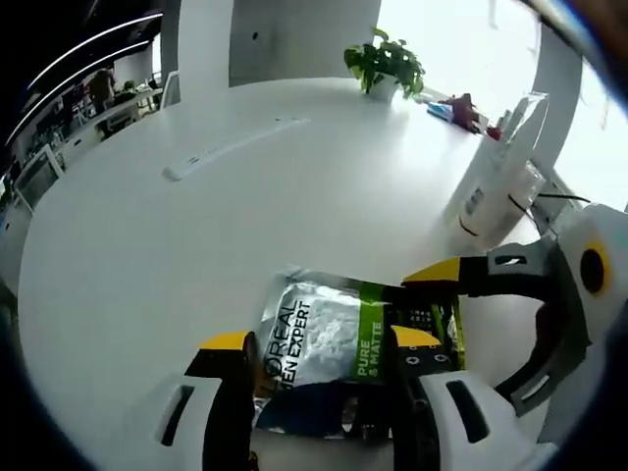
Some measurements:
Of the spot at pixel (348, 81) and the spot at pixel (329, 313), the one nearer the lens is the spot at pixel (329, 313).
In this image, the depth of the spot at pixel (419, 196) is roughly 24.9 cm.
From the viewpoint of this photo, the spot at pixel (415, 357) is 7.0 cm away.
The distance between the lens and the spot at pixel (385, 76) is 63.0 cm.
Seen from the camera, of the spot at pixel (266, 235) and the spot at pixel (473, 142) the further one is the spot at pixel (473, 142).
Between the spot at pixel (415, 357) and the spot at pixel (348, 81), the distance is 148.1 cm.
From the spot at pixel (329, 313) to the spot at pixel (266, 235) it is 8.7 cm.
